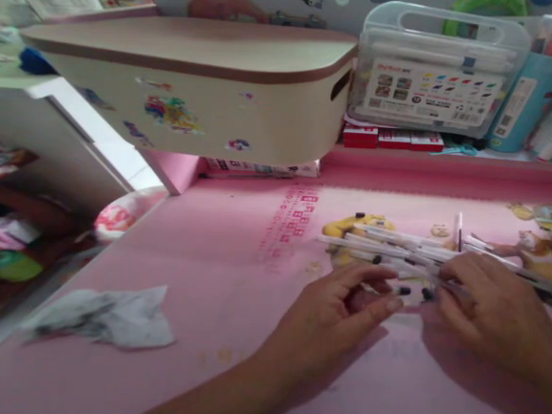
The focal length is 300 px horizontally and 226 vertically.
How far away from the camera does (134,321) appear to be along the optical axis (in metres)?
0.375

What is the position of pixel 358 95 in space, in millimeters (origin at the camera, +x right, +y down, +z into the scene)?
(79, -156, 290)

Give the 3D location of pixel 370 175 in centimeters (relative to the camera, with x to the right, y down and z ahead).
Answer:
(15.1, -6.4, 48.9)

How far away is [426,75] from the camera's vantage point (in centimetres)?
24.1

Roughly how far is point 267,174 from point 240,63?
0.321 metres

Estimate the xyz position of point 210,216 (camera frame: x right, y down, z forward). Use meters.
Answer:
(-0.081, 0.014, 0.481)

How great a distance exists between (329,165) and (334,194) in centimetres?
8.2

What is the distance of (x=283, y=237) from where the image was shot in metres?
0.432

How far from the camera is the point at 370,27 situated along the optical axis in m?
0.229

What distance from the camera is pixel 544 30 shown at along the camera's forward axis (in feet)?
0.545

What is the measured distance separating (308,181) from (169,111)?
10.66 inches

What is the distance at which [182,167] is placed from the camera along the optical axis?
1.621ft

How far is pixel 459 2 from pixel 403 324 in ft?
1.471

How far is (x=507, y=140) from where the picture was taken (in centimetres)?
27.0

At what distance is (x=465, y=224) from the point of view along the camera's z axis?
15.15 inches

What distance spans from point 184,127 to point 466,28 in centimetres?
31.5

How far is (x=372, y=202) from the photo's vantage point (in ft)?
1.458
